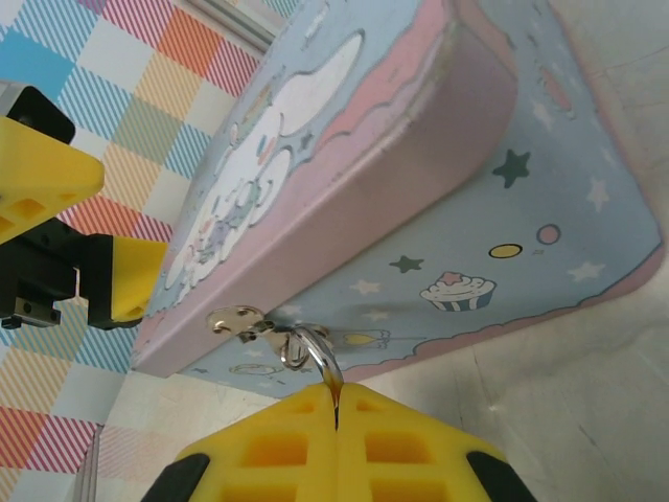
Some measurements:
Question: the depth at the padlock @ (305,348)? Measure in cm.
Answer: 10.9cm.

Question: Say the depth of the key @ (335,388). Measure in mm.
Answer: 88mm.

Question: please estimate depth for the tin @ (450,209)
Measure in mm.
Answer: 72mm.

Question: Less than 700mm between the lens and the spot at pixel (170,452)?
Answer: Yes.

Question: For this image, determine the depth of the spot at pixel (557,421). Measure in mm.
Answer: 96mm.

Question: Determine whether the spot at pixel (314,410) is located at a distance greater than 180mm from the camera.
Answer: No.

